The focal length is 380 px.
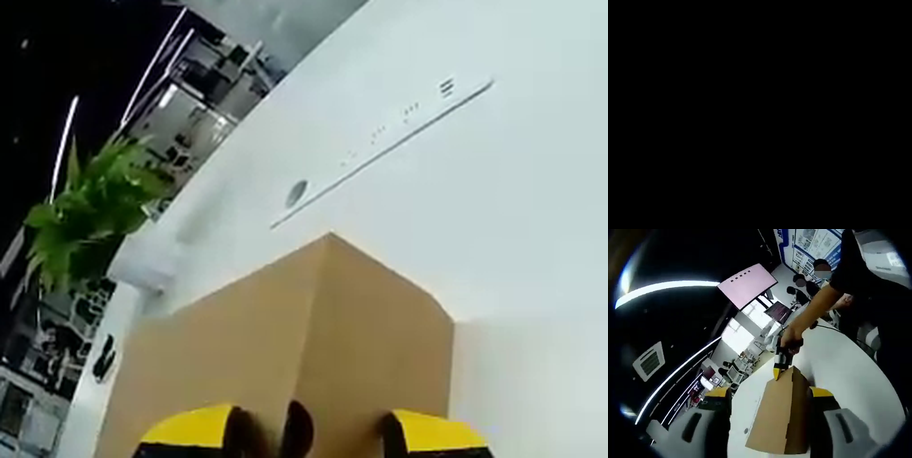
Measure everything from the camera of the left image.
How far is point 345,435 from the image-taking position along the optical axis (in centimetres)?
10.3

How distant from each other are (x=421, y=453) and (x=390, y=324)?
2.48 inches

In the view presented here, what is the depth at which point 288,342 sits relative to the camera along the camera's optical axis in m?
0.115

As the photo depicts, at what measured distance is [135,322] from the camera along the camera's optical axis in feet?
2.770

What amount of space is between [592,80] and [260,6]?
3.146ft

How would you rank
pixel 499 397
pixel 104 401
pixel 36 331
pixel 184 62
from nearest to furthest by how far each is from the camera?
pixel 499 397
pixel 104 401
pixel 36 331
pixel 184 62

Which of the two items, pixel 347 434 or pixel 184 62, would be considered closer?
pixel 347 434

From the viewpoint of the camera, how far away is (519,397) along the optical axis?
0.132 m

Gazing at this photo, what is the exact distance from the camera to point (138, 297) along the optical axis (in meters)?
0.990

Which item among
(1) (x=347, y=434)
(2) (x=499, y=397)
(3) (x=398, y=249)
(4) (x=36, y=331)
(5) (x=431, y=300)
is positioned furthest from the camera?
(4) (x=36, y=331)

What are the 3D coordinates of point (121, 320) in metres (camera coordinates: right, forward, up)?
(-0.582, 1.072, -0.287)

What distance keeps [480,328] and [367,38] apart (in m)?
0.549

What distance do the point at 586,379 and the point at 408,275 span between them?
0.133 metres

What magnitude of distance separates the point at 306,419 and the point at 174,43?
5983 millimetres

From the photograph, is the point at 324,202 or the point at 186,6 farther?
the point at 186,6

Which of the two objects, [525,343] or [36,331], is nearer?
[525,343]

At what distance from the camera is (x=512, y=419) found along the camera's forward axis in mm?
129

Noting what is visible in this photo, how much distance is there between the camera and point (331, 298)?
12.4cm

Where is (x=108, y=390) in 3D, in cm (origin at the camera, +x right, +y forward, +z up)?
(-46.5, 74.8, -38.0)

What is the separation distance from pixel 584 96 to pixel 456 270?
14.0 cm

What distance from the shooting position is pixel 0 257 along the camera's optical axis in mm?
4046

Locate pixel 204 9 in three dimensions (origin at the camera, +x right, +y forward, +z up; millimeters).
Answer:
(-1391, 4586, 3123)

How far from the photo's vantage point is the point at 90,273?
658 mm
